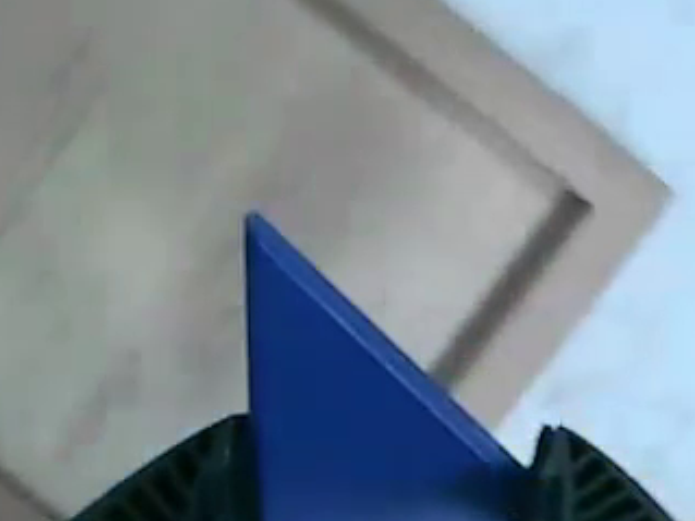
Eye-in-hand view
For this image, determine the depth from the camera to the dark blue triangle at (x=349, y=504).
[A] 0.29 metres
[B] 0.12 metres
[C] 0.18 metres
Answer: [B]
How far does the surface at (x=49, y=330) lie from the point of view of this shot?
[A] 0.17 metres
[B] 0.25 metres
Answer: [A]
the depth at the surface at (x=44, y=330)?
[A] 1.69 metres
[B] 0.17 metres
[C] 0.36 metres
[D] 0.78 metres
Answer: [B]
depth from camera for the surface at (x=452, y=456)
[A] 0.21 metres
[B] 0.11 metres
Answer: [B]
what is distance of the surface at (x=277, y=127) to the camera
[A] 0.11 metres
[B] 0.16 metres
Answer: [B]
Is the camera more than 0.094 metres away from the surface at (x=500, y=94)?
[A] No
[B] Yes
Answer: [B]
